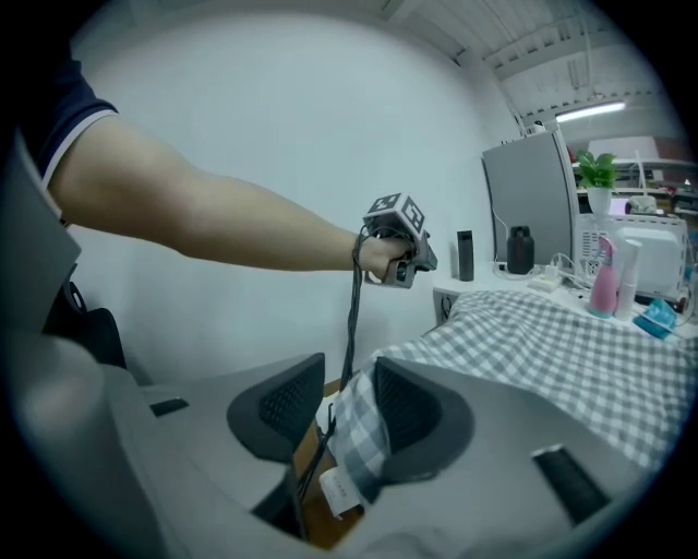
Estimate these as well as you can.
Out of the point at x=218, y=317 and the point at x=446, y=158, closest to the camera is the point at x=218, y=317.
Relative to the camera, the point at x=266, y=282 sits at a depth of 43cm.
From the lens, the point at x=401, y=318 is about 63cm away.
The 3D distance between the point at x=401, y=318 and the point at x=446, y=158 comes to 81cm.
